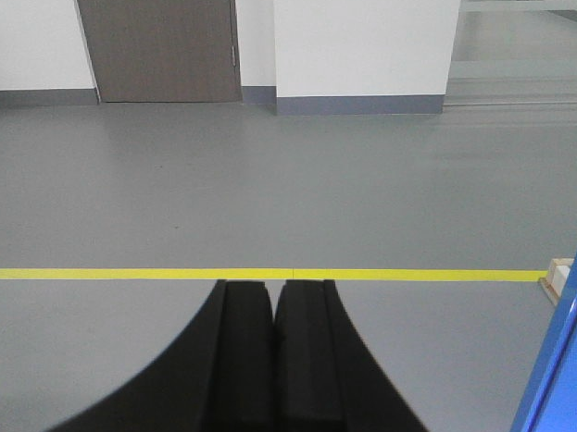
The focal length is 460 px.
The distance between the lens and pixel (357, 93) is 2.61 m.
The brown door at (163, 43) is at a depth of 2.73 m.
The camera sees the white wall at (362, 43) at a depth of 2.46 m.
